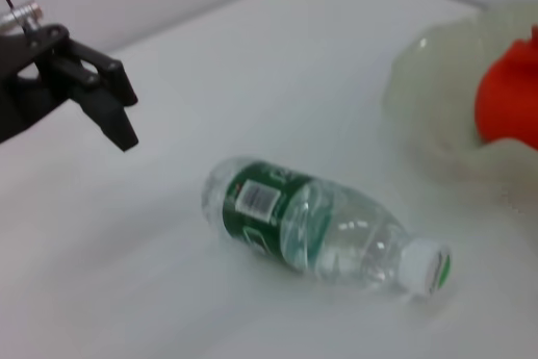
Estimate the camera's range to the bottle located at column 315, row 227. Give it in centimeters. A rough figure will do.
38 centimeters.

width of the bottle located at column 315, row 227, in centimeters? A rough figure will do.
6 centimeters.

